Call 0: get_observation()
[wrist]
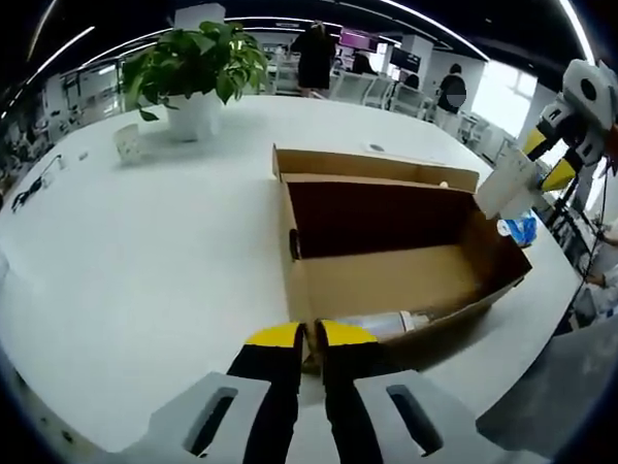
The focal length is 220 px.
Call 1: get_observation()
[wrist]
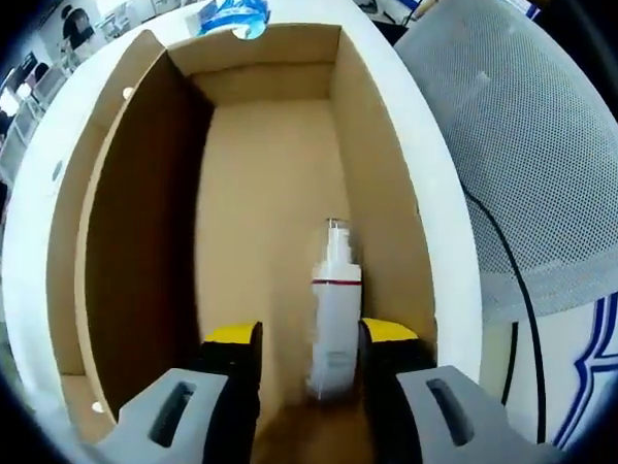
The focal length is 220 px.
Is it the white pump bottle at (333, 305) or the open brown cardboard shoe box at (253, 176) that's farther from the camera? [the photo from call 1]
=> the open brown cardboard shoe box
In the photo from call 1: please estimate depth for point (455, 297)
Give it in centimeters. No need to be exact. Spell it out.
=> sixteen centimetres
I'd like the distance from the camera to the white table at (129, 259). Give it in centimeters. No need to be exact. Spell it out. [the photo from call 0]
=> twenty-one centimetres
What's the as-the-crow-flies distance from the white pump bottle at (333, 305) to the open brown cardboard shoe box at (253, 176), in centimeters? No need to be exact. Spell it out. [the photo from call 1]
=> twelve centimetres
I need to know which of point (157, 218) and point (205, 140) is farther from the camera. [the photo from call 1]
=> point (205, 140)
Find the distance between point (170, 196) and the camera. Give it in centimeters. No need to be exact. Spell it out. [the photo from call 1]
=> fourteen centimetres
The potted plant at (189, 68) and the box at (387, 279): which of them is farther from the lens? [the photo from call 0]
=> the potted plant
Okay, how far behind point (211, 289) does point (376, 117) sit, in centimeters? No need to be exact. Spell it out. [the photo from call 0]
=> fifty-nine centimetres
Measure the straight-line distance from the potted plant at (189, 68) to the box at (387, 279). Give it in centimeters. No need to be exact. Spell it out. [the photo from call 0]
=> fifty centimetres
